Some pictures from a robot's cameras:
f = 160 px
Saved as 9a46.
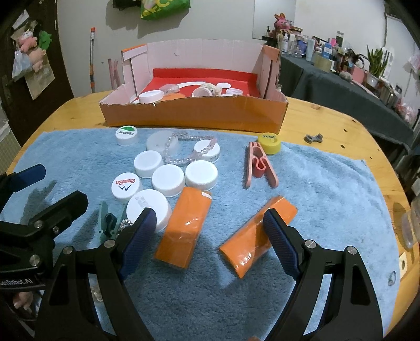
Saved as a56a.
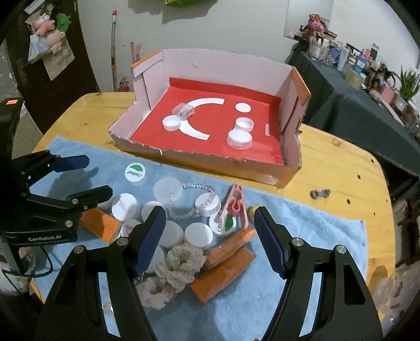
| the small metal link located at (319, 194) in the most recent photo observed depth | 202mm |
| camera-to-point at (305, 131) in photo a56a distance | 285mm |
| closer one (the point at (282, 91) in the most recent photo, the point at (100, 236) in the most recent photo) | the point at (100, 236) in the most recent photo |
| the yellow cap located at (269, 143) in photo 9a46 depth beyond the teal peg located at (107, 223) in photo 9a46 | 58mm |
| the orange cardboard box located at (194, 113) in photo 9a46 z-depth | 181mm |
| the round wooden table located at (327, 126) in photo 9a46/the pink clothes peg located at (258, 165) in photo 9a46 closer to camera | the pink clothes peg |
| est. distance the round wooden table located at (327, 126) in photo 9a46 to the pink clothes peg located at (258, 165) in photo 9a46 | 201mm |
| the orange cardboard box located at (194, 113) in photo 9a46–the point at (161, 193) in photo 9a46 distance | 105mm |
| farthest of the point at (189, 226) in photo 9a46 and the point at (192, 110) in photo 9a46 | the point at (192, 110) in photo 9a46 |
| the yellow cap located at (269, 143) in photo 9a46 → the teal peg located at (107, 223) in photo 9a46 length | 173mm |
